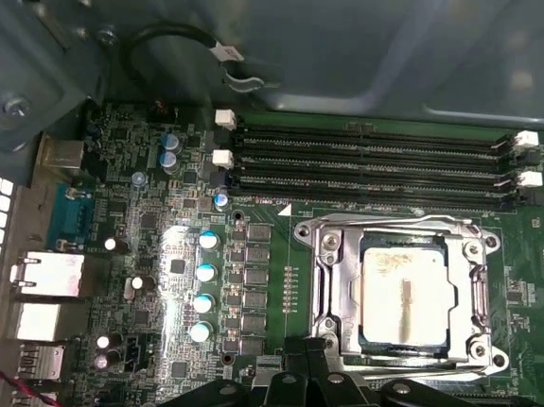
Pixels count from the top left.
In the real scene, the spot at pixel (124, 59) and the cover @ (350, 291) are separated by 13.7 cm, point to point.
The spot at pixel (124, 59) is at a depth of 15.0 cm.
In the comparison between the spot at pixel (466, 173) and the spot at pixel (95, 72), the closer to the camera is the spot at pixel (95, 72).
The cpu @ (401, 296) sits 16.9 cm from the camera.
The range from the camera to the cover @ (350, 291) is 17.0 cm.
